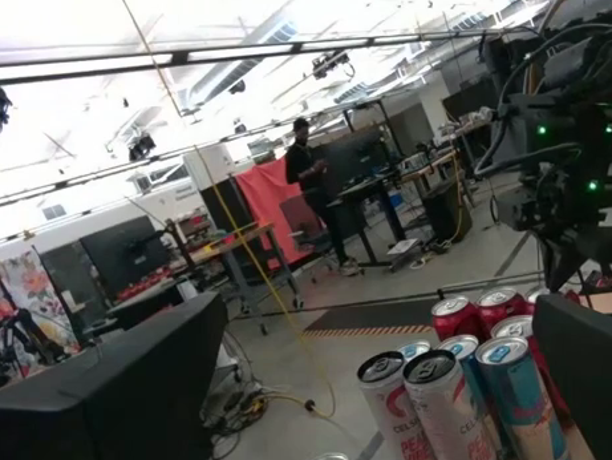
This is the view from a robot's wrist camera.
> Is point (x=380, y=270) set back farther from the camera than point (x=446, y=359)? Answer yes or no.
Yes.
> ok so point (x=359, y=19) and point (x=40, y=406), which one is further away from the camera in this shot
Reply in plain English.
Looks like point (x=359, y=19).
> Please determine whether point (x=55, y=152) is closer to the camera than point (x=470, y=294). Answer yes or no.
No.
> Give me the depth of point (x=345, y=144). Reply in plain English.
Roughly 457 centimetres from the viewpoint.
